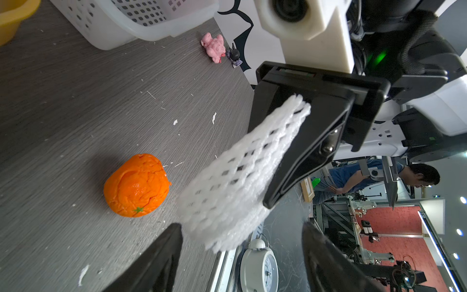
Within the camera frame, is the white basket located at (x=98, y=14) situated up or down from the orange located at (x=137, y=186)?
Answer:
Up
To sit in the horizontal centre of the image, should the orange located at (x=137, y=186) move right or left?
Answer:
Right
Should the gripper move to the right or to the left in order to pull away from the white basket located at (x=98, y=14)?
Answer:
Right
